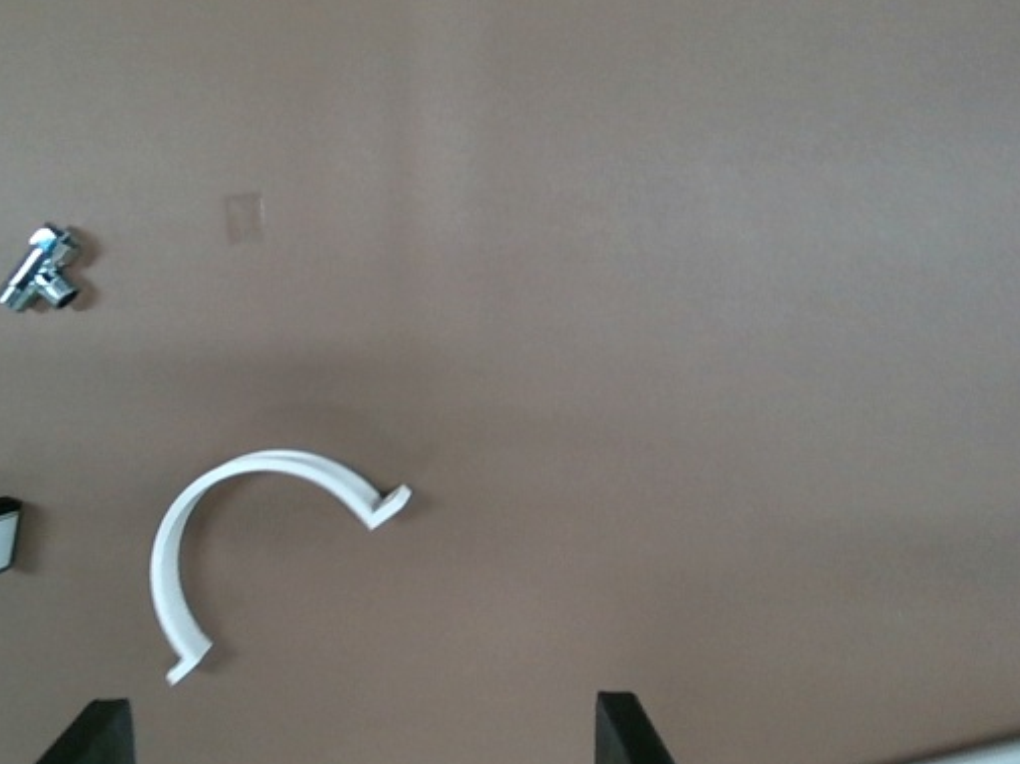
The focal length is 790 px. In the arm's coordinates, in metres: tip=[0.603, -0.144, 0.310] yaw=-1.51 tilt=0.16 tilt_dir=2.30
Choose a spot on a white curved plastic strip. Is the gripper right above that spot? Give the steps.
White curved plastic strip: pixel (374, 508)
Where the gripper would land: (466, 420)
Offset right in the image ≈ -0.055 m
Offset up in the image ≈ -0.051 m
Image right, in the arm's axes = (cos(yaw), sin(yaw)) = (cos(-1.51), sin(-1.51)) = (0.061, -0.998)
Image up, in the arm's axes = (-sin(yaw), cos(yaw)) = (0.998, 0.061)
Move = offset right * image right + offset up * image up = -0.055 * (0.061, -0.998) + (-0.051) * (0.998, 0.061) = (-0.054, 0.052) m
Goal = tip + move = (0.603, -0.144) + (-0.054, 0.052) = (0.549, -0.092) m
Distance to move = sqrt((-0.054)^2 + 0.052^2) = 0.075 m
Lined up (within 0.02 m)? 0.075 >= 0.02, so no
